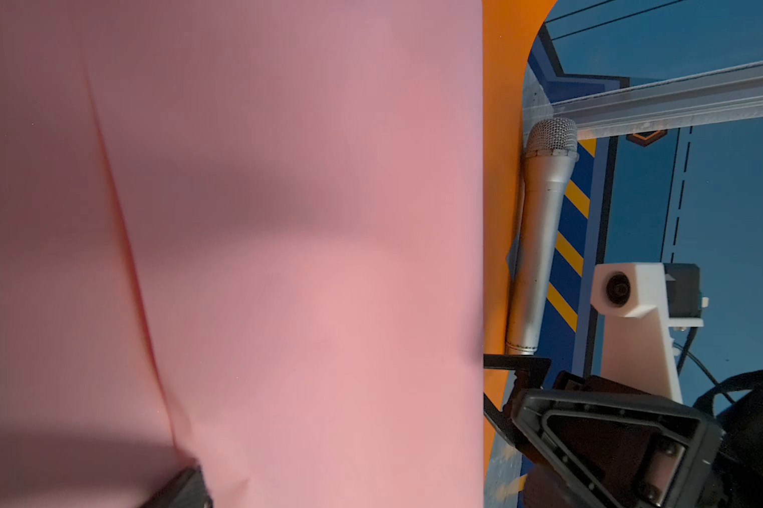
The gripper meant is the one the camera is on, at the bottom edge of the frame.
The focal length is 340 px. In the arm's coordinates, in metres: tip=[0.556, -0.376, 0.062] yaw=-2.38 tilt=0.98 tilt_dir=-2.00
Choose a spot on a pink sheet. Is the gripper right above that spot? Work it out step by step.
Pink sheet: at (188, 184)
Spot straight below the gripper: (286, 444)
Gap right in the image ~ -0.024 m
Gap up in the image ~ 0.077 m
Image right, in the arm's axes = (cos(yaw), sin(yaw)) = (cos(-2.38), sin(-2.38)) = (-0.724, -0.690)
Image up, in the arm's axes = (-sin(yaw), cos(yaw)) = (0.690, -0.724)
Move = gap right * image right + gap up * image up = -0.024 * (-0.724, -0.690) + 0.077 * (0.690, -0.724) = (0.071, -0.039) m
New position = tip + move = (0.556, -0.376) + (0.071, -0.039) = (0.627, -0.415) m
Length of the move = sqrt(0.071**2 + (-0.039)**2) = 0.081 m
Lined up (within 0.02 m)? 0.081 >= 0.02, so no
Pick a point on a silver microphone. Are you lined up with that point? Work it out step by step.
Silver microphone: at (552, 140)
Spot straight below the gripper: (286, 444)
Gap right in the image ~ 0.298 m
Gap up in the image ~ 0.148 m
Image right, in the arm's axes = (cos(yaw), sin(yaw)) = (cos(-2.38), sin(-2.38)) = (-0.724, -0.690)
Image up, in the arm's axes = (-sin(yaw), cos(yaw)) = (0.690, -0.724)
Move = gap right * image right + gap up * image up = 0.298 * (-0.724, -0.690) + 0.148 * (0.690, -0.724) = (-0.114, -0.313) m
New position = tip + move = (0.556, -0.376) + (-0.114, -0.313) = (0.442, -0.689) m
Length of the move = sqrt((-0.114)**2 + (-0.313)**2) = 0.333 m
Lined up (within 0.02 m)? 0.333 >= 0.02, so no
